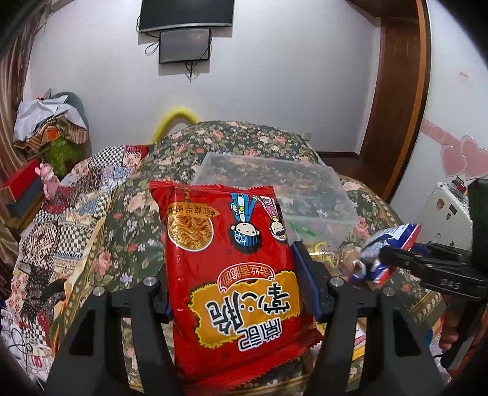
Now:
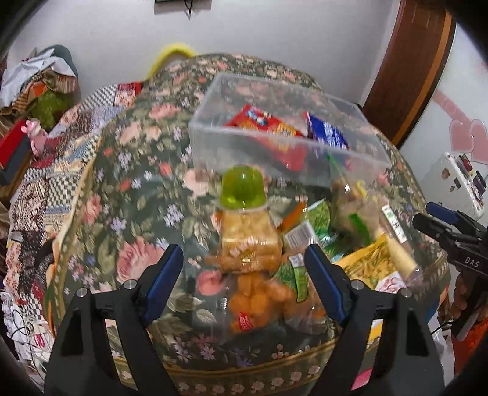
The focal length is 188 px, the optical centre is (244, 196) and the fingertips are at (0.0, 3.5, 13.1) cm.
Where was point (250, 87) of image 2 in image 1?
[243, 157]
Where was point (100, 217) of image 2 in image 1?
[110, 270]
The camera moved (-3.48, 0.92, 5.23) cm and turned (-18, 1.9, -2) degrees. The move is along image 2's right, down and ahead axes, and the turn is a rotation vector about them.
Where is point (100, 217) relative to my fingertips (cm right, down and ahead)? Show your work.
Same point in image 1: (110, 270)
Lens distortion: too large to triangulate
Depth by eye: about 21.3 cm
Right of the camera: about -21.0 cm
Down from the camera: about 3.0 cm
From the fingertips = (right, down, depth) - fingertips = (-21.0, 3.0, 21.3) - (0.0, 3.5, 13.1) = (-21.0, -0.5, 8.2) cm
If I closed now, would that point be between the fingertips? no
